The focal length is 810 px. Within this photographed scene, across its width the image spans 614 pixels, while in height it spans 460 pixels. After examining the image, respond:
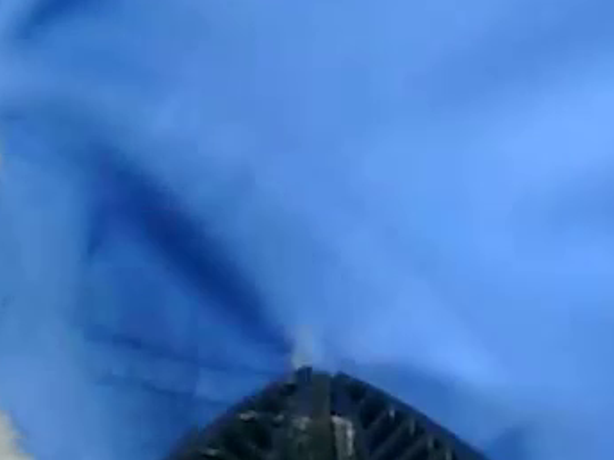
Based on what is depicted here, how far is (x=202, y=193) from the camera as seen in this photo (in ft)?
0.433

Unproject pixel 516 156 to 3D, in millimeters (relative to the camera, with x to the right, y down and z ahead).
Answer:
(33, -12, 127)

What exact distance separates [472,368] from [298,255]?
3.6 centimetres

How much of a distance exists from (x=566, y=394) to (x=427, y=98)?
0.058 meters

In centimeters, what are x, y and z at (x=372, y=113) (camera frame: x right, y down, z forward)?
(1.0, -1.8, 12.6)

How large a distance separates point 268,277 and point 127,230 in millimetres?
24

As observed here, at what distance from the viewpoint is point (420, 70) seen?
124 millimetres

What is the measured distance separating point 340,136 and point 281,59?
0.047 ft

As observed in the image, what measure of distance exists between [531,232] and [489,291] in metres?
0.012

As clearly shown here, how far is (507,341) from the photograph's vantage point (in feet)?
0.448

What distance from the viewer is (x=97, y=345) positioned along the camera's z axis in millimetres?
141

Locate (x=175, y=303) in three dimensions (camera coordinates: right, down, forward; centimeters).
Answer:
(-2.2, 1.3, 14.0)

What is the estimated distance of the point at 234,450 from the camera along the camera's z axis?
0.111m

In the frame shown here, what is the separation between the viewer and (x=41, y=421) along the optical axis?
145mm

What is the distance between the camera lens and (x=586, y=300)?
132mm

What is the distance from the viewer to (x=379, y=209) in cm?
13.1

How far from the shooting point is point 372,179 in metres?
0.129

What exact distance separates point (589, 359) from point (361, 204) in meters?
0.048
